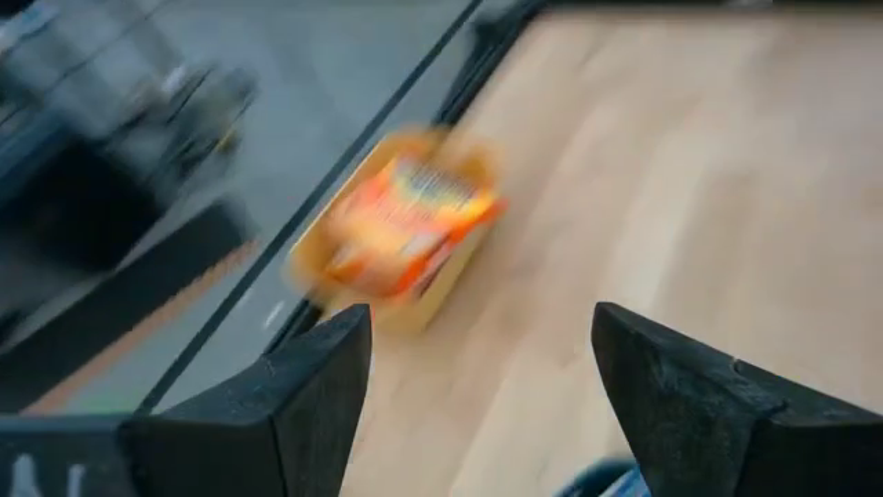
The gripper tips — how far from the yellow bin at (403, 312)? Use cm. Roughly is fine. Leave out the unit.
29
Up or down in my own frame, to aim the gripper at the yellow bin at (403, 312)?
down
